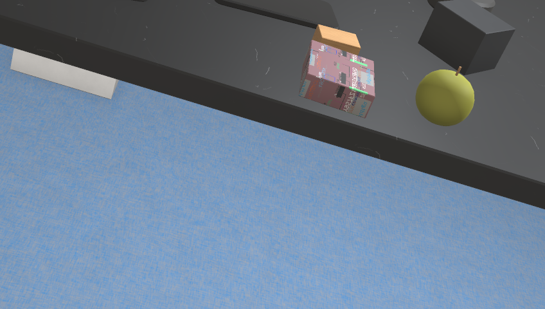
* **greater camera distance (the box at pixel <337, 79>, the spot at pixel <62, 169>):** The spot at pixel <62, 169>.
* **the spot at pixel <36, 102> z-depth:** 2.3 m.
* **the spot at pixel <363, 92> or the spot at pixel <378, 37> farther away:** The spot at pixel <378, 37>.
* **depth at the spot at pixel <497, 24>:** 1.0 m.
